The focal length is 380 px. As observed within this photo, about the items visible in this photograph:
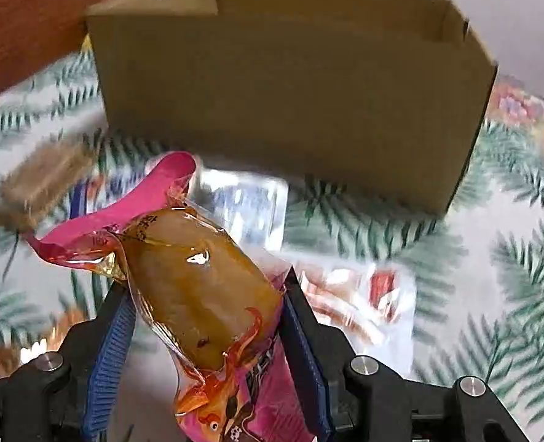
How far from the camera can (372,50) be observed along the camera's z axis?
206mm

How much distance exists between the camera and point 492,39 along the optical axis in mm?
1574

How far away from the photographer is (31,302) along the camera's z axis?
0.194 metres

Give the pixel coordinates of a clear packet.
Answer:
(345, 294)

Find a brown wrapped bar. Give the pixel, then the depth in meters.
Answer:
(43, 184), 0.244 meters

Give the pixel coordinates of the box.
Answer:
[289, 85]

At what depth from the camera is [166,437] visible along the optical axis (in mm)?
153

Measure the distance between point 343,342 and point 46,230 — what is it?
9.08 inches

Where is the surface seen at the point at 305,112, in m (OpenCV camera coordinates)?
(0.024, -0.074, 0.254)

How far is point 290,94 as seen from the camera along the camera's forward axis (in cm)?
24.8

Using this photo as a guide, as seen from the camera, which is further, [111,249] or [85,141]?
[85,141]

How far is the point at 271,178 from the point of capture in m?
0.293

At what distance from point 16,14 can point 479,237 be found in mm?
1021

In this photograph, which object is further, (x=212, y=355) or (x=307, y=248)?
(x=307, y=248)

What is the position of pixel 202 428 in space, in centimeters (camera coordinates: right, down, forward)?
(-1.8, 6.1, 9.8)

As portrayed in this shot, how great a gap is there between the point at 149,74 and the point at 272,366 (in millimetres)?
247

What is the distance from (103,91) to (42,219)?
0.428ft

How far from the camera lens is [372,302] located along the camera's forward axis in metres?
0.197

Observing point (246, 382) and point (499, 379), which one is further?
point (499, 379)

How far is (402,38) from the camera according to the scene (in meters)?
0.195
